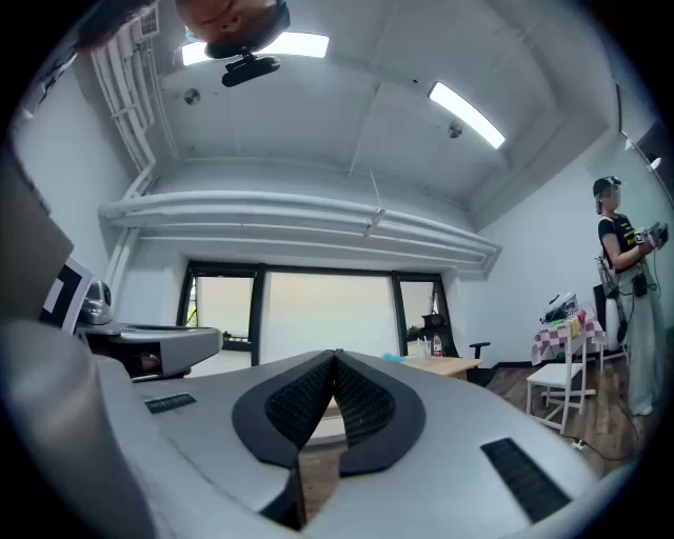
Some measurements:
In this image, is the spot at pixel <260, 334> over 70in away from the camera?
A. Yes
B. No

B. No

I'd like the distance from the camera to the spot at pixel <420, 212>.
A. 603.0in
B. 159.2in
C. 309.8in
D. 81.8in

D. 81.8in

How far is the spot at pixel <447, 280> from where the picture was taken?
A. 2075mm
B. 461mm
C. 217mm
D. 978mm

A. 2075mm

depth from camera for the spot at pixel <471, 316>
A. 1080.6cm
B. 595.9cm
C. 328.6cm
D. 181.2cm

D. 181.2cm

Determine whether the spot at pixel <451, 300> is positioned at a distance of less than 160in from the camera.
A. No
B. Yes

B. Yes

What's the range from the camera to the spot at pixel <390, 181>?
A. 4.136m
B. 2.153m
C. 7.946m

B. 2.153m

